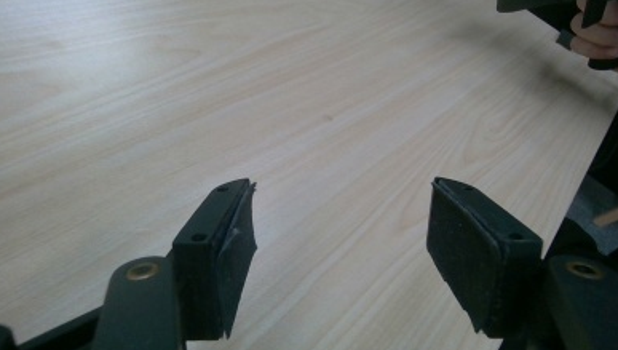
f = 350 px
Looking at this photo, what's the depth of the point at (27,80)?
7.0 in
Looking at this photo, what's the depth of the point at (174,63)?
8.4 in
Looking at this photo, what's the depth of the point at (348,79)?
10.0 in
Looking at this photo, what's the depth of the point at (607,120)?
12.8 in
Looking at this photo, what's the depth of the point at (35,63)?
7.3 in
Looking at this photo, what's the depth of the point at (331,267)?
6.5 in
